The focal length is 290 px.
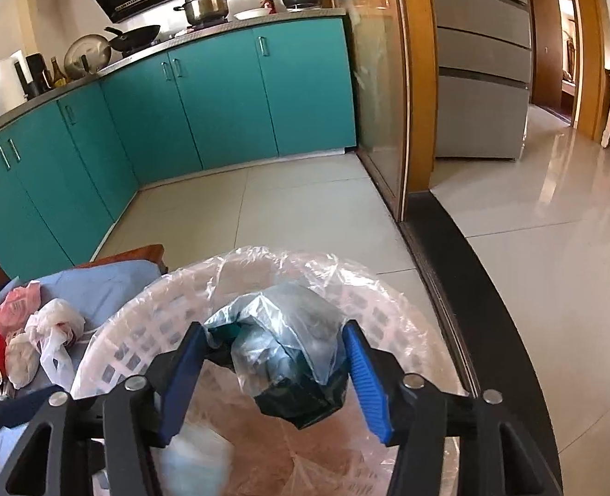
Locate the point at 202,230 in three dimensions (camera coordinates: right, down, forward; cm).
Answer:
(-41.8, -7.4, 111.6)

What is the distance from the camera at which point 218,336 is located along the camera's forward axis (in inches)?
4.54

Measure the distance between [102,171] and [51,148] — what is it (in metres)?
0.36

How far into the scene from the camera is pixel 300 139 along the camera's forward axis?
1404 mm

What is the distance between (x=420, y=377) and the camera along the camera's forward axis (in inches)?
3.07

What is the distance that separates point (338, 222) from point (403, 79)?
57.3cm

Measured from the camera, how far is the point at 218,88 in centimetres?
117.1

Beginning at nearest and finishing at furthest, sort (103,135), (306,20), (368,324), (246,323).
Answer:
(246,323) → (368,324) → (306,20) → (103,135)

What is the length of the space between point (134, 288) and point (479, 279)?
0.88 metres

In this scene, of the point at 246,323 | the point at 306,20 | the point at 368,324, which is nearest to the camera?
the point at 246,323

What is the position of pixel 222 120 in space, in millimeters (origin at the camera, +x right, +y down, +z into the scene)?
(-400, -643, 1285)

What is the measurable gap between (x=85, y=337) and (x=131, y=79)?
4.554 ft

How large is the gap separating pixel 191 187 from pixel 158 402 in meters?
1.50

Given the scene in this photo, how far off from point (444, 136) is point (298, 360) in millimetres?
1481

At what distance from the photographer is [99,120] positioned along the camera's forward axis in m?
1.04

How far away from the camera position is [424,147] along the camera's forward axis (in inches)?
40.22

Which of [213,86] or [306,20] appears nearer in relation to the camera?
[306,20]

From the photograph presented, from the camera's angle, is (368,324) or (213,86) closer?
(368,324)

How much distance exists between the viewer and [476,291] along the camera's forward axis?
73.1cm

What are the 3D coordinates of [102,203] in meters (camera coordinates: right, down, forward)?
(-0.954, -0.223, 1.091)

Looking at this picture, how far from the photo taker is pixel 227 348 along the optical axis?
11.7cm

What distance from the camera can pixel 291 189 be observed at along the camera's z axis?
1269 mm

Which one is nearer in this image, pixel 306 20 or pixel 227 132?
pixel 306 20
